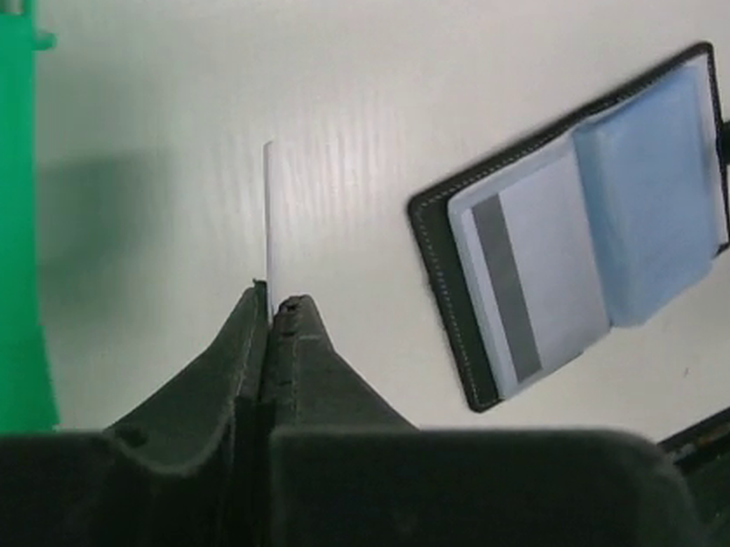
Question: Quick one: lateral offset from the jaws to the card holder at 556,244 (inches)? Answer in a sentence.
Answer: With respect to the gripper tips, the lateral displacement of the card holder at 556,244 is 4.1 in right.

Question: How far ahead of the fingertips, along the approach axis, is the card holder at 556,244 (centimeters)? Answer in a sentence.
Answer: Measured along the approach axis, the fingertips are short of the card holder at 556,244 by 8.8 cm.

